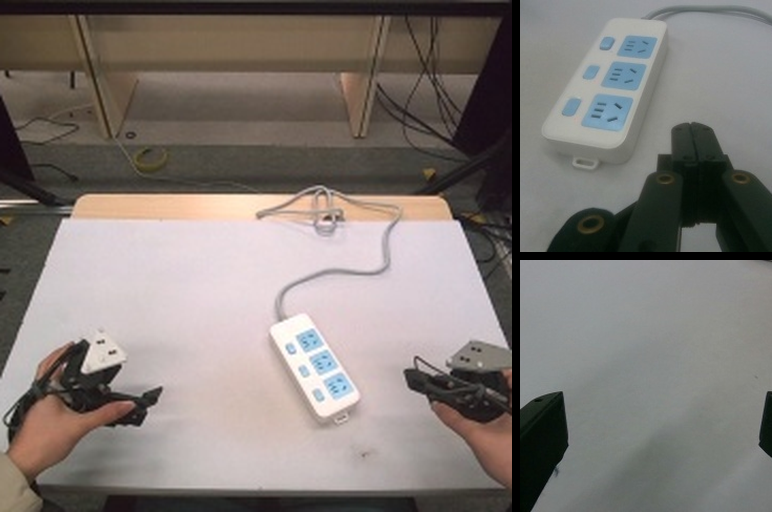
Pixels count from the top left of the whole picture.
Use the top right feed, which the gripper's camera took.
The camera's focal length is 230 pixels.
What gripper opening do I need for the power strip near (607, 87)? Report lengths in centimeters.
~8 cm
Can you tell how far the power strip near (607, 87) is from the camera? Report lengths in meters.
~0.20 m
